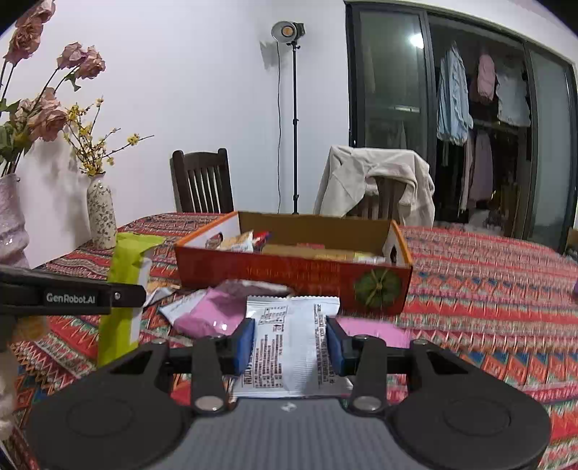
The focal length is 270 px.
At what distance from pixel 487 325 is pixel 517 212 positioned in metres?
3.92

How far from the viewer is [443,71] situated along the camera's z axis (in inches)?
72.74

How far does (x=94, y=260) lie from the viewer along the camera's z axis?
495mm

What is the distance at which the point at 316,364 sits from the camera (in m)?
0.12

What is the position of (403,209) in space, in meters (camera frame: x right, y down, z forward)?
(0.540, -0.246, 1.184)

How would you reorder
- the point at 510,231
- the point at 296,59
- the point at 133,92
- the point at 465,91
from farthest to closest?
1. the point at 510,231
2. the point at 465,91
3. the point at 296,59
4. the point at 133,92

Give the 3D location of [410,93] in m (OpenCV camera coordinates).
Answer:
(0.971, -1.347, 1.700)

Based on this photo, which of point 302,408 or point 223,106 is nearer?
point 302,408

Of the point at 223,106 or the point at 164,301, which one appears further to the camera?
the point at 223,106

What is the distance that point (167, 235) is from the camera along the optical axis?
0.66 meters

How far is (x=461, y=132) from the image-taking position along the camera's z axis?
2.00 metres

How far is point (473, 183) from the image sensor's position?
2658 millimetres

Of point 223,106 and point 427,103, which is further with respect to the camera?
point 427,103

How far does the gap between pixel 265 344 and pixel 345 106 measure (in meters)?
2.09

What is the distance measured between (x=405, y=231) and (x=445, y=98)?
2323 mm

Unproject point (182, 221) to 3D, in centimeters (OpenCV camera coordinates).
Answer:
(-34.5, -12.7, 80.5)

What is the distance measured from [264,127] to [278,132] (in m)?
0.15

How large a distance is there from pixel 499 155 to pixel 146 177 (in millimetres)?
4014

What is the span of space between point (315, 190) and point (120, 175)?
149.5cm

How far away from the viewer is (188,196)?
39.94 inches

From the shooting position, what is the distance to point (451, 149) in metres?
2.62

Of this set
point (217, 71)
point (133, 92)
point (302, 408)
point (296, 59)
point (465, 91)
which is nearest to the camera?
point (302, 408)

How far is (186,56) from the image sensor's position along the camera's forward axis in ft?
2.83
